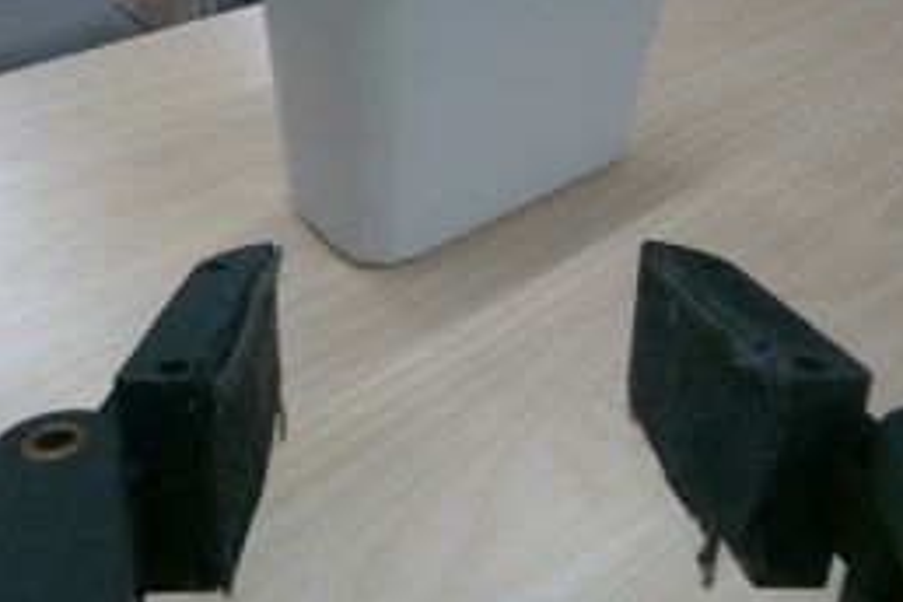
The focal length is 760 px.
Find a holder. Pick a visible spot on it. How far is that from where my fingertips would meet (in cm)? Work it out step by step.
Where the fingertips would meet: pixel (463, 295), depth ~ 11.4 cm
Holder: pixel (467, 43), depth ~ 22.9 cm
Ahead = object depth - fingertip depth = 22.9 - 11.4 = 11.5 cm
Right of the fingertips ~ 1.1 cm
Down from the fingertips ~ -6.8 cm
Straight-line distance = sqrt(ahead**2 + right**2 + down**2) = sqrt(11.5**2 + 1.1**2 + (-6.8)**2) = 13.4 cm
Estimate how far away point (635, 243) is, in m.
0.291
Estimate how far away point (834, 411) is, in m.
0.069
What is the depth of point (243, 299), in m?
0.088
